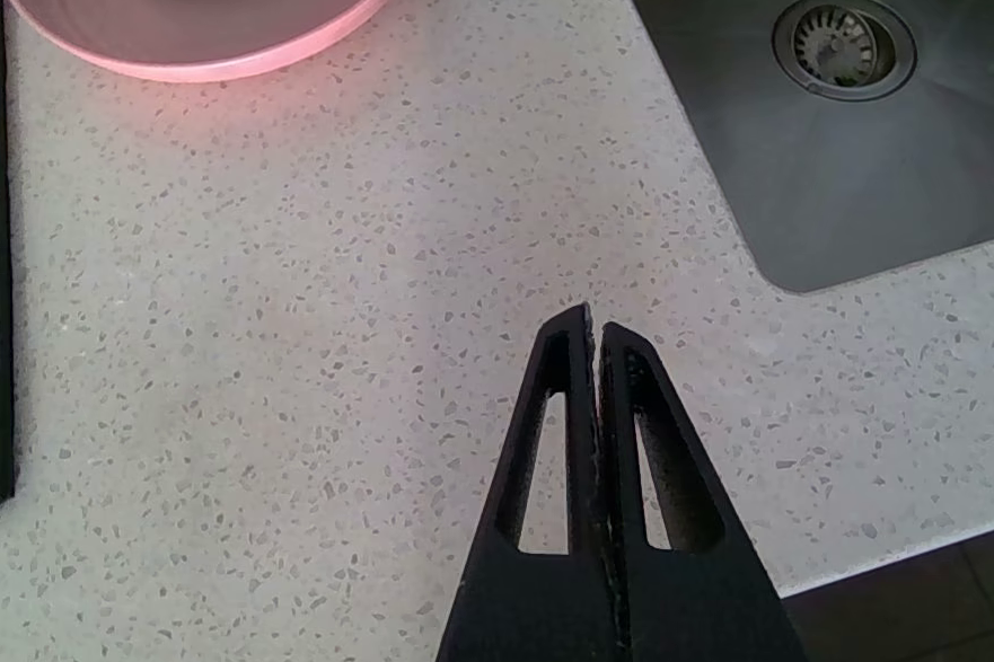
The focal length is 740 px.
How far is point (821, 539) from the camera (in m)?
0.248
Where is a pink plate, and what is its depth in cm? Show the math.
Pixel: (177, 31)
Endpoints: (24, 16), (370, 16)
Size in the image = 370 − 24 = 346 px
Real size ≈ 14.8 cm
Distance = focal length × real size ÷ size in the image = 740 × 14.8 ÷ 346 = 31.7 cm
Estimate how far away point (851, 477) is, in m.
0.255
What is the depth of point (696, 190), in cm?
29.8
